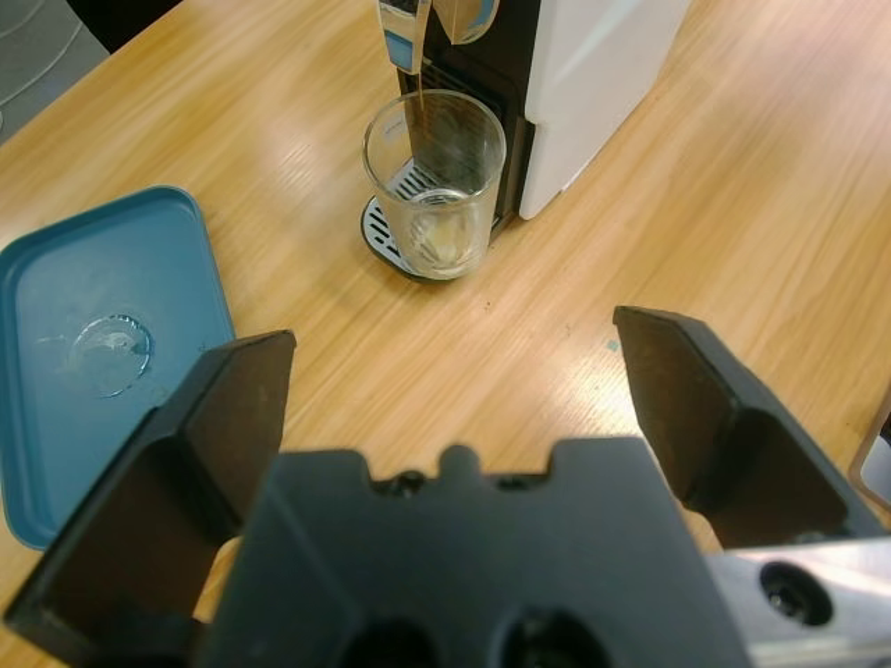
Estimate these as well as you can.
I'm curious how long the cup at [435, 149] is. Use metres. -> 0.10 metres.
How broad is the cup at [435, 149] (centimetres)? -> 7 centimetres.
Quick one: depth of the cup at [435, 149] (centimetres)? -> 26 centimetres.
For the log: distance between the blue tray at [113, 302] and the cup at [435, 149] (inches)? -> 10 inches.
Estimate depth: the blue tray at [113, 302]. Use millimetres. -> 305 millimetres.
